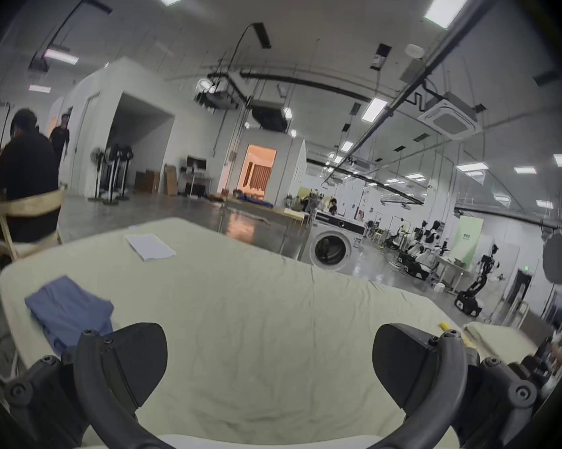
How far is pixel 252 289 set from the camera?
0.655 m

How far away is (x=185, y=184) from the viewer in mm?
5489

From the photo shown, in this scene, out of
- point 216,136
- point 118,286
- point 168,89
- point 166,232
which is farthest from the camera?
point 216,136

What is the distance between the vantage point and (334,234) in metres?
1.993

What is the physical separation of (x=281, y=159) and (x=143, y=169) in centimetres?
466.1

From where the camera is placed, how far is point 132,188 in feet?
14.172

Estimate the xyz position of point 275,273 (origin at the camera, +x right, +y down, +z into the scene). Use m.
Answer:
(-0.025, 0.226, 0.856)

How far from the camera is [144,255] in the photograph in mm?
579

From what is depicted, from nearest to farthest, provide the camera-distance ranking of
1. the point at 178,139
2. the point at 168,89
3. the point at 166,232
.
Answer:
the point at 166,232 < the point at 168,89 < the point at 178,139

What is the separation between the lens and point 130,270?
0.475 m

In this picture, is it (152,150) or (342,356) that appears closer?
(342,356)

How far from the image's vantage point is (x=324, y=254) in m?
2.154

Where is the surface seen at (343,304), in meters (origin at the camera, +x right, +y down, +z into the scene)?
(0.270, 0.340, 0.732)

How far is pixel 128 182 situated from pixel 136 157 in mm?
808

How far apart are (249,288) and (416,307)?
97.7 centimetres

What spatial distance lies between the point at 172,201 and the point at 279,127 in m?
4.370

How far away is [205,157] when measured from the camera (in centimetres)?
612.0

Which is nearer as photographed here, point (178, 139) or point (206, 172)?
point (178, 139)

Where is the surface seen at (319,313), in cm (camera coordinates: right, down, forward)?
(14.4, 32.2, 62.5)

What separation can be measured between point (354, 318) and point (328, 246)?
1523 millimetres

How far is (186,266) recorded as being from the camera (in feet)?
2.114

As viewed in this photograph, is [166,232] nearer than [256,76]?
Yes

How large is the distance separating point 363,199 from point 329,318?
7.774 m
